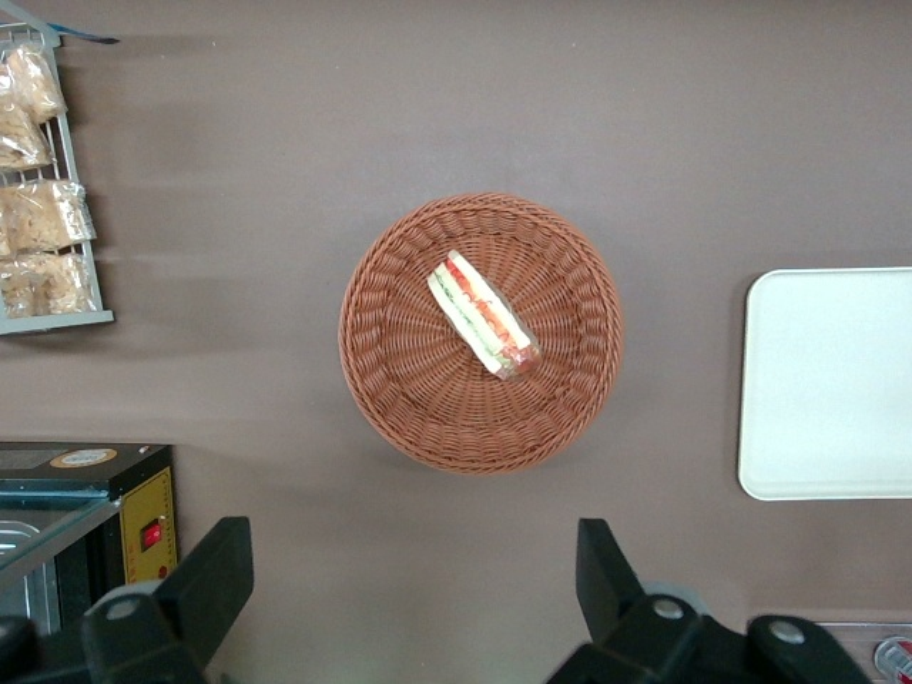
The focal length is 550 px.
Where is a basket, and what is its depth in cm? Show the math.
Position in the image: (401, 385)
Edges: (338, 334), (622, 334)
Size in the image = 622 - 338 = 284 px
True size ≈ 29.2 cm
Depth = focal length × true size / size in the image = 550 × 29.2 / 284 = 56.5 cm
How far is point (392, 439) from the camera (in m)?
0.589
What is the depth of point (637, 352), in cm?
62.4
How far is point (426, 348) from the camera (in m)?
0.617
